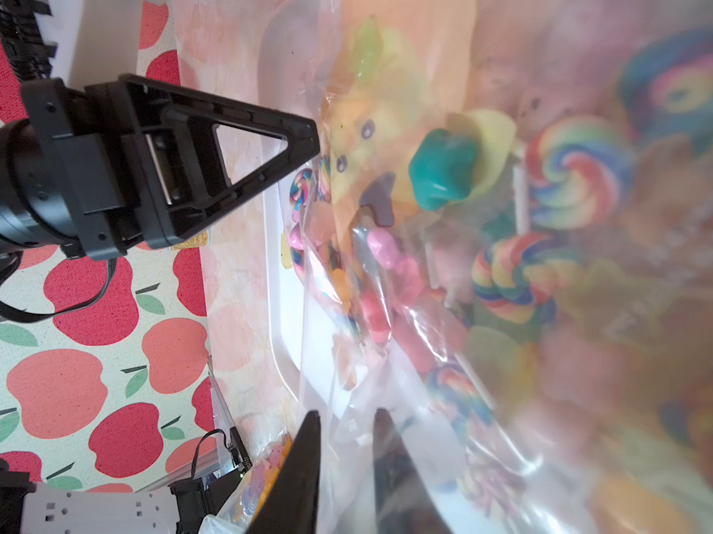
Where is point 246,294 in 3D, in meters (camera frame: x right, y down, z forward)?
(-0.141, 0.032, 0.375)

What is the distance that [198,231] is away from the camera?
0.123 m

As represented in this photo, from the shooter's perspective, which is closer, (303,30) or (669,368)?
(669,368)

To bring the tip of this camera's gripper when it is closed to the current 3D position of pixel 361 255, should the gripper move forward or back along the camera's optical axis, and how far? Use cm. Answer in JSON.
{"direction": "forward", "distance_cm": 3.9}

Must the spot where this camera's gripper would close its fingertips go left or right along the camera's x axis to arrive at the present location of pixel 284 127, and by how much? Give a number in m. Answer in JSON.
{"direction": "left", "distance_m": 0.028}

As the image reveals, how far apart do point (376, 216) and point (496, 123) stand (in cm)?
5.3

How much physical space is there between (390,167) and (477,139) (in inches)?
1.45

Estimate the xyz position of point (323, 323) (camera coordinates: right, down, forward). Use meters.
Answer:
(-0.024, 0.036, 0.210)

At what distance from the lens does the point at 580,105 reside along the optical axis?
0.075m

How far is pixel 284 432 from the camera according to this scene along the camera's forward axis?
0.338 m

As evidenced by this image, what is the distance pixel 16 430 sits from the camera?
539 millimetres

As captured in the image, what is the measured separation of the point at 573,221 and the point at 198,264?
0.712 metres

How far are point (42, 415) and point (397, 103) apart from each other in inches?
32.65

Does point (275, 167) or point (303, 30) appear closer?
point (275, 167)

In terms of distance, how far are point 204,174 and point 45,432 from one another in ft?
2.562

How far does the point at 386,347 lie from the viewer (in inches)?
5.42

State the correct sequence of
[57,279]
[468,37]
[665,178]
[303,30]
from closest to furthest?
[665,178], [468,37], [303,30], [57,279]

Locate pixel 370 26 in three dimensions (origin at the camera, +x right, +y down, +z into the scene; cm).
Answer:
(0.6, -9.4, 12.2)

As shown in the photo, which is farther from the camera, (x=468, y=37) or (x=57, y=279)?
(x=57, y=279)

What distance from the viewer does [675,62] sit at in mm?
62

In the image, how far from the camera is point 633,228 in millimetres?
73

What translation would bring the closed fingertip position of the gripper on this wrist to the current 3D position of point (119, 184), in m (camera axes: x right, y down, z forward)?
(-0.080, -0.075, 0.004)

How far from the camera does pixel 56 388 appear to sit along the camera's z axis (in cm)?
55.8

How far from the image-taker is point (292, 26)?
178 millimetres

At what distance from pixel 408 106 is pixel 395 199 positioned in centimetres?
3.2

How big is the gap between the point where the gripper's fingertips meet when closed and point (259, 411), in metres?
0.369

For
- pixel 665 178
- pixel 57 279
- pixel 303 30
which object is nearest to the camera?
pixel 665 178
